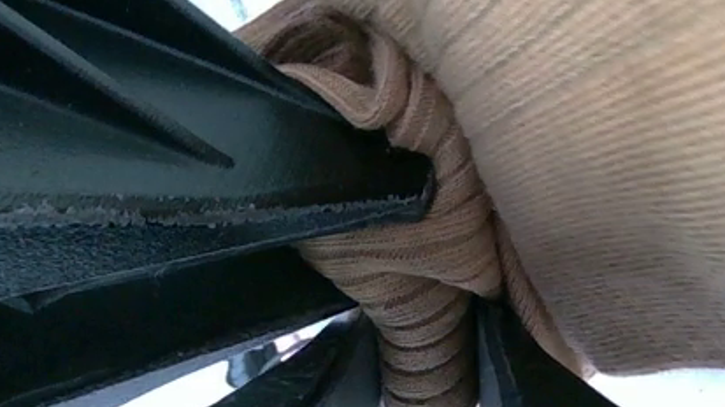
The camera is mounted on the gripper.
**What lateral offset separates the tan-brown ribbed sock @ (704, 23) from the gripper's fingertips? Use millimeters.**
right: 29

